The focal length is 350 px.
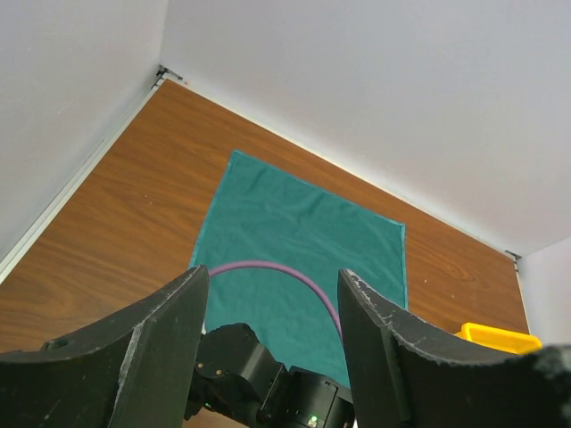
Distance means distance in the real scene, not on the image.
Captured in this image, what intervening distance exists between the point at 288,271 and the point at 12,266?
17.27 inches

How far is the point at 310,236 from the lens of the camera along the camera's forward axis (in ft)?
2.468

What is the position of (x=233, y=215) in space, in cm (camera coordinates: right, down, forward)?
(-11.6, -0.3, 69.4)

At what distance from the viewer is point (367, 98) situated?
30.71 inches

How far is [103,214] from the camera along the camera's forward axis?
1.911 feet

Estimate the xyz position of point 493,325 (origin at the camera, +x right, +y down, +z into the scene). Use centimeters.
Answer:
(51.0, 27.4, 86.6)

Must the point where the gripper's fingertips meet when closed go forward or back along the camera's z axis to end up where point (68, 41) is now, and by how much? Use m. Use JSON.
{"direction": "forward", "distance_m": 0.289}

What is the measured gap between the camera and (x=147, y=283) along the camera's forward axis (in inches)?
21.95

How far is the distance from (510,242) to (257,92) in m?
0.868

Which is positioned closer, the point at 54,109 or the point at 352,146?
the point at 54,109

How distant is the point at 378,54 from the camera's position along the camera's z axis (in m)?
0.700

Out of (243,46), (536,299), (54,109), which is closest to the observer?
(54,109)

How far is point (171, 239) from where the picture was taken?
2.011 ft

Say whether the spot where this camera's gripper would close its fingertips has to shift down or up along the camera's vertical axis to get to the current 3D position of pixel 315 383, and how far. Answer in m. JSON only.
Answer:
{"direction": "down", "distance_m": 0.140}

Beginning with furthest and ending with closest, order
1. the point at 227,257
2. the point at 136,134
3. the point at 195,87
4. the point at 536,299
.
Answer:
the point at 536,299
the point at 195,87
the point at 136,134
the point at 227,257

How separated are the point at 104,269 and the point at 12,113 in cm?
24.9

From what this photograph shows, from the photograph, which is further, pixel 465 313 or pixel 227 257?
pixel 465 313

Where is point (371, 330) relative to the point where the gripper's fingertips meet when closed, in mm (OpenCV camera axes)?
(29, 5, -58)

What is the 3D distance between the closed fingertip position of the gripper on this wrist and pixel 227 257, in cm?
50.9

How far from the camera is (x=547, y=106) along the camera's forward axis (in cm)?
71.2

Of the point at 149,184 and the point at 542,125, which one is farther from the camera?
the point at 542,125

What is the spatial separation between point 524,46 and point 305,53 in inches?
16.24

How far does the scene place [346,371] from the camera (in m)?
0.631

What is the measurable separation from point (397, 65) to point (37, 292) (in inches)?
29.41

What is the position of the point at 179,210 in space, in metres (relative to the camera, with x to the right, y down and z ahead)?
(-0.208, -0.011, 0.647)

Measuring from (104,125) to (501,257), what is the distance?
109.9cm

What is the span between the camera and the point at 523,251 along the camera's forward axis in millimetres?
1073
